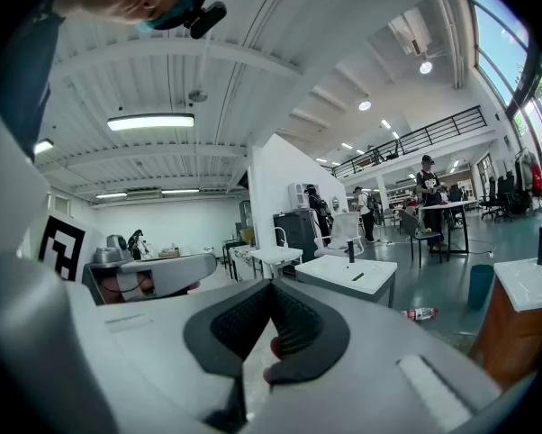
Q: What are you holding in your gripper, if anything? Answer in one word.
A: Nothing
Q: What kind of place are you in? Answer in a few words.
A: A large, open workshop space
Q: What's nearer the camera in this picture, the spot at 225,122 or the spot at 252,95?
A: the spot at 252,95
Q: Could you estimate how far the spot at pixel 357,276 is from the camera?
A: 74cm
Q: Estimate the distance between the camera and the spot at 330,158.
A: 807cm
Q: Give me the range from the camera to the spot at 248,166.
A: 309cm
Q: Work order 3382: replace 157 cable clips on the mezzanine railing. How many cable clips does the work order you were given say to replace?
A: The work order says to replace 157 cable clips.
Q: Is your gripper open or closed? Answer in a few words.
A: It's partly open
